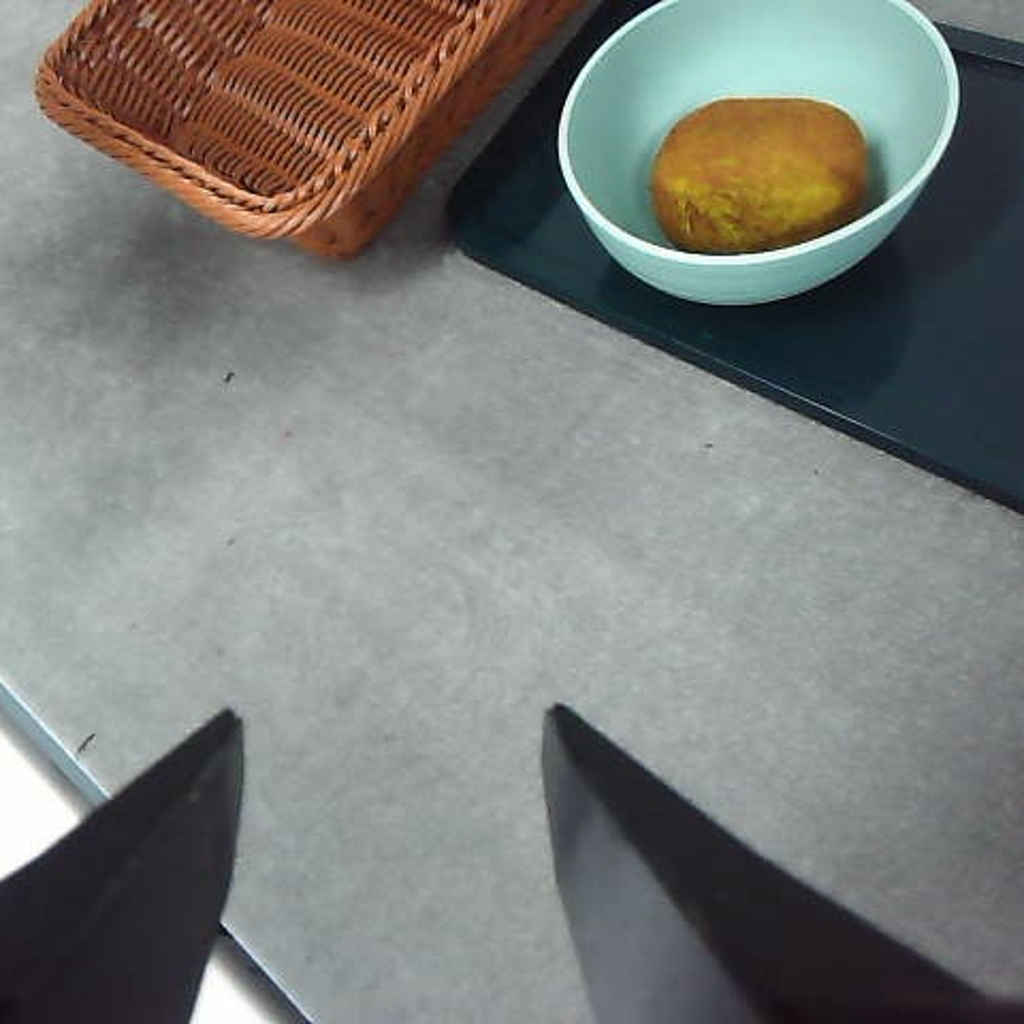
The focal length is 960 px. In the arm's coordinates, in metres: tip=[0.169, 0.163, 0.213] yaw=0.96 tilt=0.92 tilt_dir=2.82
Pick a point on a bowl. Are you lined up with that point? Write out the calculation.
Bowl: pixel (621, 107)
Going straight down, the gripper lands at: (616, 906)
Gap right in the picture ~ 0.037 m
Gap up in the picture ~ 0.261 m
Picture right, in the arm's axes = (cos(yaw), sin(yaw)) = (cos(0.96), sin(0.96)) = (0.574, 0.819)
Picture up, in the arm's axes = (-sin(yaw), cos(yaw)) = (-0.819, 0.574)
Move = gap right * picture right + gap up * picture up = 0.037 * (0.574, 0.819) + 0.261 * (-0.819, 0.574) = (-0.193, 0.180) m
Target = tip + move = (0.169, 0.163) + (-0.193, 0.180) = (-0.024, 0.343) m
Distance to move = sqrt((-0.193)**2 + 0.180**2) = 0.264 m
Lined up (within 0.02 m)? 0.264 >= 0.02, so no
